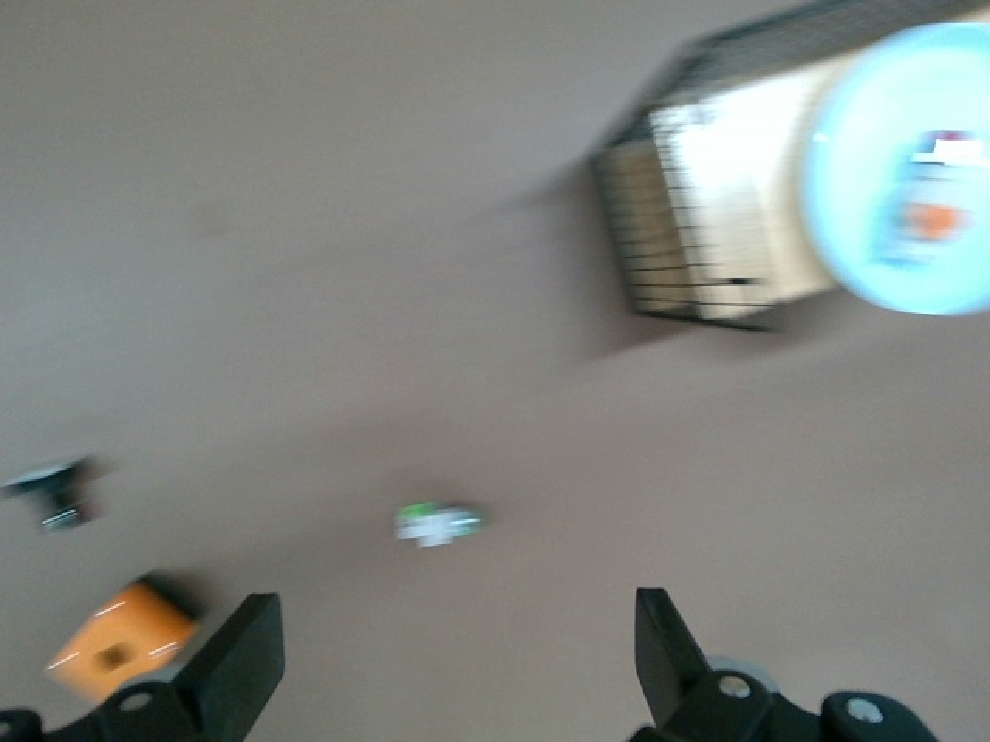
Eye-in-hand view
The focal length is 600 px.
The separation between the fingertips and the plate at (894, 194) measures 40 centimeters.
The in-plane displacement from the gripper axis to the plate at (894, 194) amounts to 27 centimeters to the right and 16 centimeters up.
